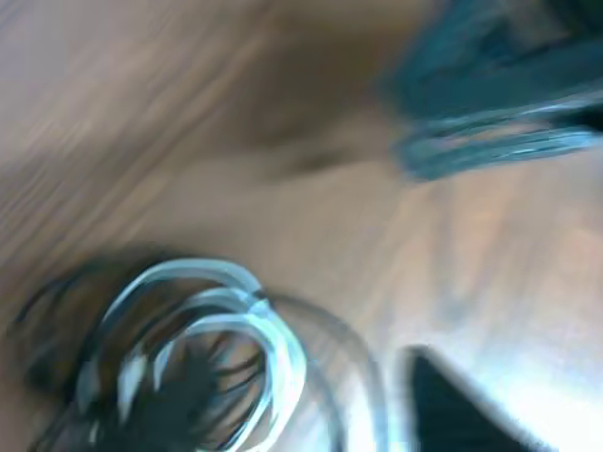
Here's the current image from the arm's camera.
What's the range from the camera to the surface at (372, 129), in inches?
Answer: 13.0 in
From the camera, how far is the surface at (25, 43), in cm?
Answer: 33.9 cm
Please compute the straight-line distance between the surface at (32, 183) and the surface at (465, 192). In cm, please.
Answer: 32.7 cm
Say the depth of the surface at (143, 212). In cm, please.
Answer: 29.8 cm
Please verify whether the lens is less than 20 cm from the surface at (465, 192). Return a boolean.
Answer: false
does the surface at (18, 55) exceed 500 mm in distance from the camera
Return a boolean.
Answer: false
